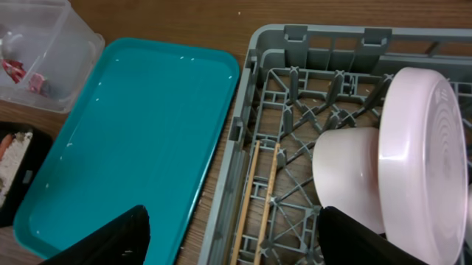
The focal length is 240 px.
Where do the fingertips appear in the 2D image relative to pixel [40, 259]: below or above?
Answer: Above.
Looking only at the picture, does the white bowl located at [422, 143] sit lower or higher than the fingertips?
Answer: Higher.
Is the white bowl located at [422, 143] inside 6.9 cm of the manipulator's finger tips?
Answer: No.
